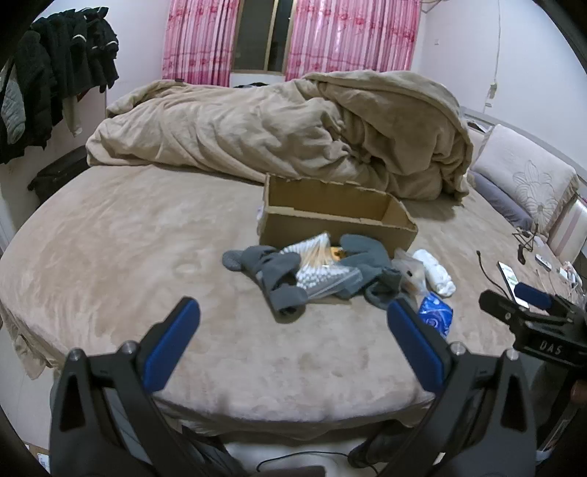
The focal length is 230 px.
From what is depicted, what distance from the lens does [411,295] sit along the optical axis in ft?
0.959

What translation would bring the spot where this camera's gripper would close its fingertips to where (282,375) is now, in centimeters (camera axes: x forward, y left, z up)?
(7.1, 1.0, -10.7)

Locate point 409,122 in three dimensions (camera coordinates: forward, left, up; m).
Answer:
(0.387, -0.251, 0.244)

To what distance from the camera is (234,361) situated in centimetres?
20.3

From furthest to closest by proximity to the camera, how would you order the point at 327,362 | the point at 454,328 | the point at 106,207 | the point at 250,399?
the point at 106,207 > the point at 454,328 > the point at 327,362 > the point at 250,399

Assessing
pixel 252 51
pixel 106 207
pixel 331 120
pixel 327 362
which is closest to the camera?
pixel 327 362

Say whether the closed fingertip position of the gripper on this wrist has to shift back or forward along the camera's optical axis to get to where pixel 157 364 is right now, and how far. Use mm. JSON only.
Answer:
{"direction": "back", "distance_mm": 67}

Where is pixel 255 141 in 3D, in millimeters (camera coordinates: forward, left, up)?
(470, 83, 215)

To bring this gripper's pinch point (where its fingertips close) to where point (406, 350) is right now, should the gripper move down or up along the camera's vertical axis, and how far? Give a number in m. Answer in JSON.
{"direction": "down", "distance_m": 0.018}

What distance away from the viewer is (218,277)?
0.278m

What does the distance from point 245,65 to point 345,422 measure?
3.109m

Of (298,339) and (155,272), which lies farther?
(155,272)

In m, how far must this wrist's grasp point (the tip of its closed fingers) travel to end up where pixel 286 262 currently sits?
0.131

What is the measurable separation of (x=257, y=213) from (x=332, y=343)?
263 mm

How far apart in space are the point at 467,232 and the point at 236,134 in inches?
27.10

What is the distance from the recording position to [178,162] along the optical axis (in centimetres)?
50.8

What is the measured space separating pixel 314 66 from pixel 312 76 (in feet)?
6.981

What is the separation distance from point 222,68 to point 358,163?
2524 millimetres

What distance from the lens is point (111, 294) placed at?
0.714 feet

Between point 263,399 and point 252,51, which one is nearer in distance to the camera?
point 263,399

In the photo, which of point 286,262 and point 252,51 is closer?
point 286,262

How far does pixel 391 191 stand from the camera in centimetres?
56.1

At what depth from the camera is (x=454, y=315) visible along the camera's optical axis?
0.278 meters

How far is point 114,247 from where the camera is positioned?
27.6cm

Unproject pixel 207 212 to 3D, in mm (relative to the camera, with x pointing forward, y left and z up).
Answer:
(386, 152, 44)

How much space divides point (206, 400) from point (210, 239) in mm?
230

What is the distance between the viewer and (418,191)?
0.584m
